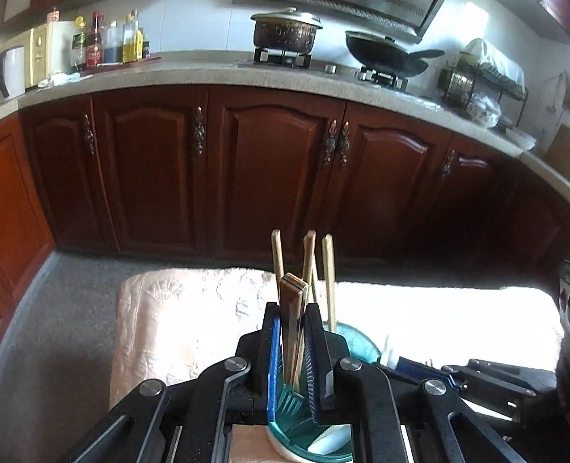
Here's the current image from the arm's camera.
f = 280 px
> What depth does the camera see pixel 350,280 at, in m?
1.157 metres
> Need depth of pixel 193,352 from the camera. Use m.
0.299 metres
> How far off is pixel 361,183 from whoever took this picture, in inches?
35.2 inches
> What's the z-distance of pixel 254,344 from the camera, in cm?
9.2 centimetres
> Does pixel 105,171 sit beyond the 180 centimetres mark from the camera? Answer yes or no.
no
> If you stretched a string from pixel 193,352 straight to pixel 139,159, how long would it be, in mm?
720 millimetres
